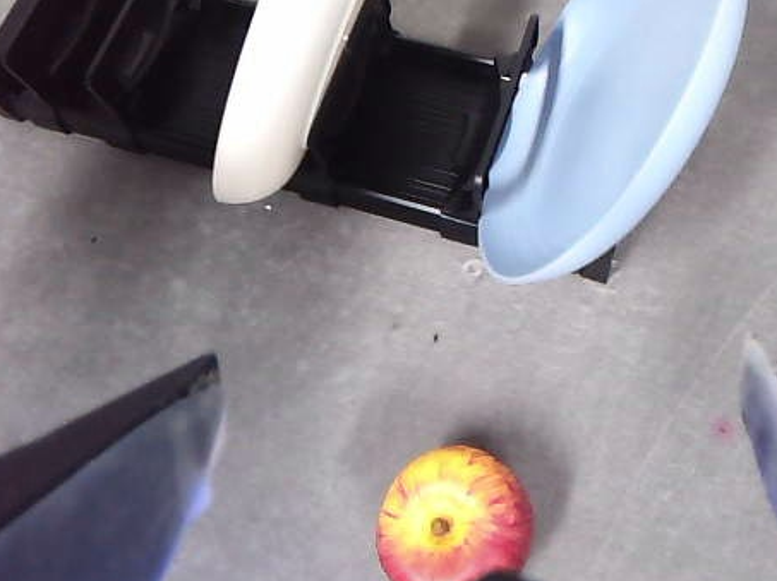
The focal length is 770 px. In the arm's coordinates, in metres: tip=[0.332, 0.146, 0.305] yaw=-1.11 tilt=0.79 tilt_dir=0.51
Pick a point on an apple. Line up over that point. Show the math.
Apple: pixel (455, 527)
Going straight down, the gripper lands at: (514, 507)
Offset right in the image ≈ -0.025 m
Offset up in the image ≈ -0.012 m
Image right, in the arm's axes = (cos(yaw), sin(yaw)) = (cos(-1.11), sin(-1.11)) = (0.445, -0.896)
Image up, in the arm's axes = (-sin(yaw), cos(yaw)) = (0.896, 0.445)
Move = offset right × image right + offset up × image up = -0.025 × (0.445, -0.896) + (-0.012) × (0.896, 0.445) = (-0.022, 0.017) m
Target = tip + move = (0.332, 0.146) + (-0.022, 0.017) = (0.310, 0.163) m
Length of the move = √((-0.022)² + 0.017²) = 0.028 m
Lined up before the move (within 0.02 m)? 0.028 ≥ 0.02, so no
